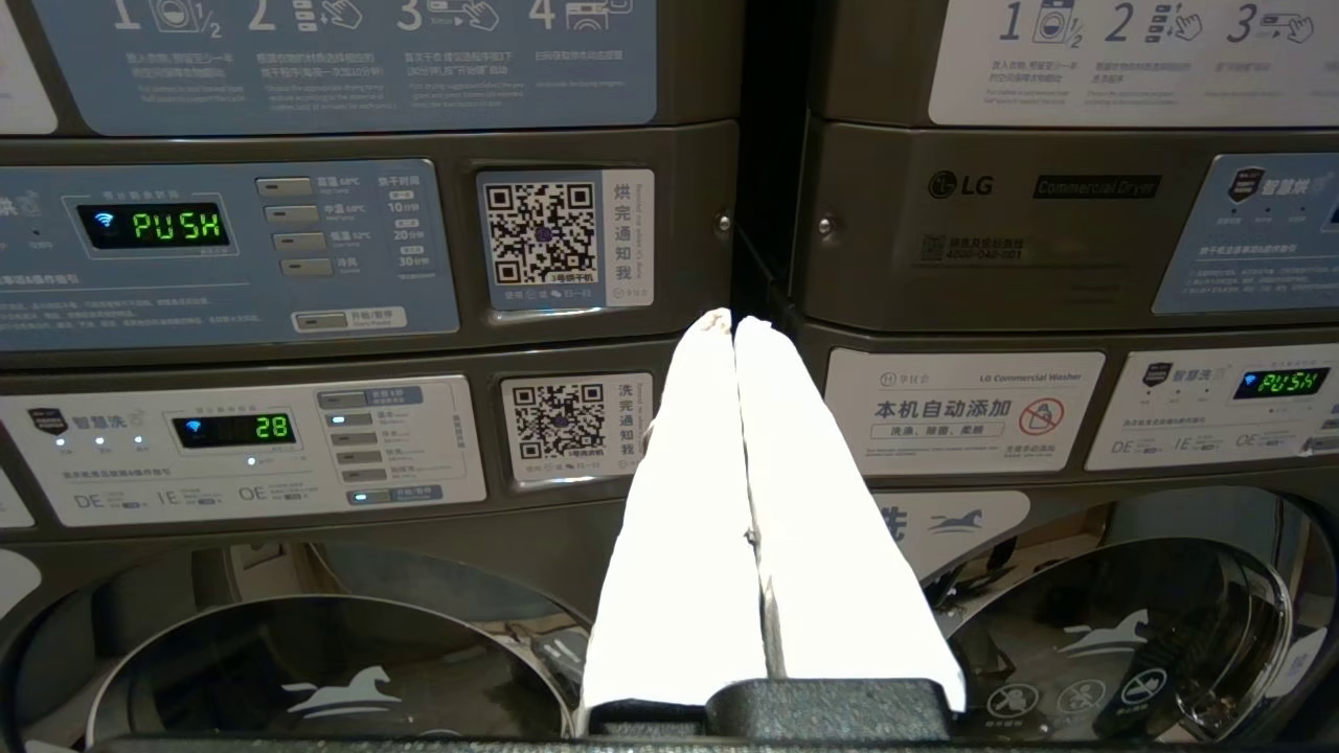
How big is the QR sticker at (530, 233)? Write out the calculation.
Actual size: about 6.3 cm
Endpoints: (489, 235), (597, 231)
Size in pixels = sqrt((597 - 489)^2 + (235 - 231)^2) = 108 px
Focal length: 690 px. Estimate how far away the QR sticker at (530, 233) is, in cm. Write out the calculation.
Depth = focal length * actual size / size in pixels = 690 * 6.3 / 108 = 40.2 cm
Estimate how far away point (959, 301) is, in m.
0.445
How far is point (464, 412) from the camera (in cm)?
45.4
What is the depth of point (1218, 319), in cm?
46.6
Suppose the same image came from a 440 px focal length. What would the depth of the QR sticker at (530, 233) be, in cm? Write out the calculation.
Depth = focal length * actual size / size in pixels = 440 * 6.3 / 108 = 25.7 cm
